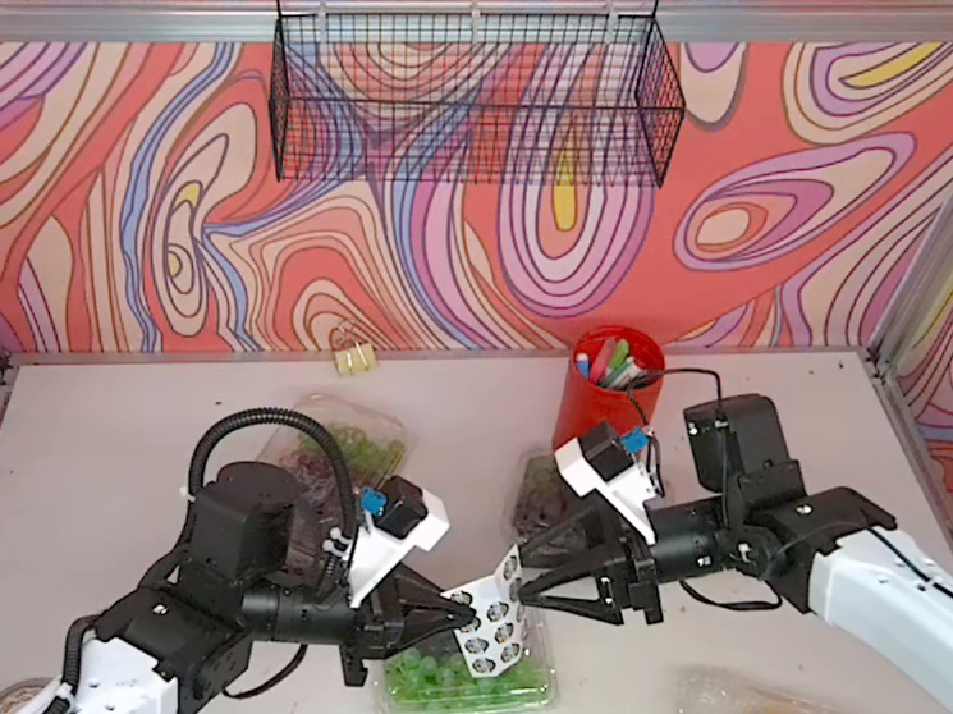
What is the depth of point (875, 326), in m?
1.242
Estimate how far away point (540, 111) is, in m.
1.018
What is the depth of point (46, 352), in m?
1.262
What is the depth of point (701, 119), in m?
1.029
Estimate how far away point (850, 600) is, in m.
0.586
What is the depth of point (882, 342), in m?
1.244
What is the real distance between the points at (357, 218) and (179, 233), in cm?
21.4
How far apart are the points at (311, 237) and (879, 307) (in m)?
0.738
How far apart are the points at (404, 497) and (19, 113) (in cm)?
67.3
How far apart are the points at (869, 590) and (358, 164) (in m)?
0.722
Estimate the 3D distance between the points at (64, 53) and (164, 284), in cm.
30.7
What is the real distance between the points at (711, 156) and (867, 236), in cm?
24.7
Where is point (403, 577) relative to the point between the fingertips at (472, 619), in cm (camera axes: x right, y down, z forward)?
-5.3, -3.6, -2.9
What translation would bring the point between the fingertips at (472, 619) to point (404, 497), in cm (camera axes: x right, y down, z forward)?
-5.2, -9.9, -9.0
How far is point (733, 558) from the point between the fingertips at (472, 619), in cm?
19.5
